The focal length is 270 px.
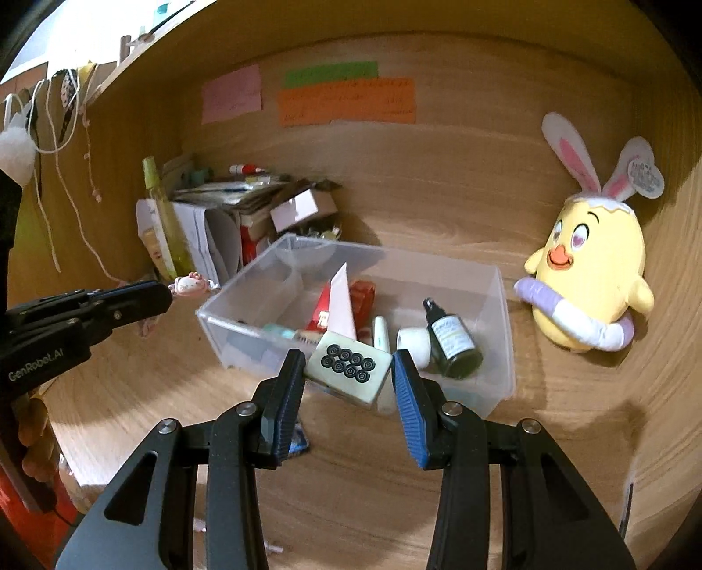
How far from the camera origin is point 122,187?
1.120 ft

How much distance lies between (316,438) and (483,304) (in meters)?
0.228

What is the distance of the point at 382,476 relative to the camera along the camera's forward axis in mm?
169

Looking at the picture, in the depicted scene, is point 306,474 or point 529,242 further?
point 529,242

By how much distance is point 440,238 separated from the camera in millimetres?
373

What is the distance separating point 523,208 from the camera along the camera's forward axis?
29.8 cm

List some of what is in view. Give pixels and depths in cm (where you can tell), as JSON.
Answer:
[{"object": "cream mahjong tile", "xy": [349, 366], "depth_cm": 11.4}, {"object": "dark spray bottle", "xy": [452, 342], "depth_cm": 22.0}, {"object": "yellow chick plush", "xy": [587, 280]}, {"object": "blue packet", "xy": [298, 437]}, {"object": "hair tie", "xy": [194, 284]}, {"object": "tape roll", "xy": [412, 347]}]

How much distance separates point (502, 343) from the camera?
7.15 inches

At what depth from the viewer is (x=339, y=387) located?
10.7 cm

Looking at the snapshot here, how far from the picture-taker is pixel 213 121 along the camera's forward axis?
385mm

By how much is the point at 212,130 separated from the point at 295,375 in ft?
1.652

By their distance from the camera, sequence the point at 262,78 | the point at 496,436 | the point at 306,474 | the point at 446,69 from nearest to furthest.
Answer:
the point at 496,436 → the point at 306,474 → the point at 446,69 → the point at 262,78

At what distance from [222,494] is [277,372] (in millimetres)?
192

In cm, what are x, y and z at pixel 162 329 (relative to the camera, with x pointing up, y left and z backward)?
(-5.1, 25.4, -31.2)

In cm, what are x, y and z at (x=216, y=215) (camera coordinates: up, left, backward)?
(10.1, 16.9, -31.7)

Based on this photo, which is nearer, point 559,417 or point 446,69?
point 559,417

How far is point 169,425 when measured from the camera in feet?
0.210

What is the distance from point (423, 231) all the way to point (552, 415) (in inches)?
11.62
